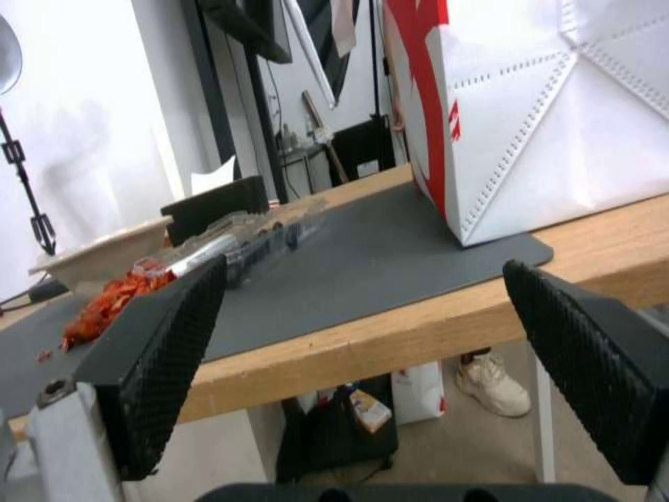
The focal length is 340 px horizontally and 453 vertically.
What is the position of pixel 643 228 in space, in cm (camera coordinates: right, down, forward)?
(21.0, -1.2, 23.1)

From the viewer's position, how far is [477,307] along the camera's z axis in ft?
0.706

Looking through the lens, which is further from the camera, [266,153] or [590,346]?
[266,153]

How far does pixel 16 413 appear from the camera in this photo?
0.267m

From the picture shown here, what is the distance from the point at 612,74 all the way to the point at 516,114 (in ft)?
0.226

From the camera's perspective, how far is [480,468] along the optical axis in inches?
42.27

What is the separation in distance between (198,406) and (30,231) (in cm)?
106.7

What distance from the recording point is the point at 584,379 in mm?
85

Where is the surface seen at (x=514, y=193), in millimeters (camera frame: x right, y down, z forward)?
(143, -35, 273)

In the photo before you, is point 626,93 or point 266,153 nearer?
point 626,93

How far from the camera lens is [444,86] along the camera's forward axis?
26.6 cm

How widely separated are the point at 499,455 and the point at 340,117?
7.379 feet

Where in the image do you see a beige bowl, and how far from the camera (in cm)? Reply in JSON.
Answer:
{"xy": [104, 254], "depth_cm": 53.2}

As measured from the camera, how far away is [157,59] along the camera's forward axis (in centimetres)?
87.7

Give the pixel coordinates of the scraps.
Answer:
(111, 299)

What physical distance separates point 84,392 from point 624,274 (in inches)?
10.10

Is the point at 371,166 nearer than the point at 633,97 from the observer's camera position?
No

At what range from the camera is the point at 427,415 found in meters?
1.297

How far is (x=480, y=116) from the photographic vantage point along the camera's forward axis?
0.866ft
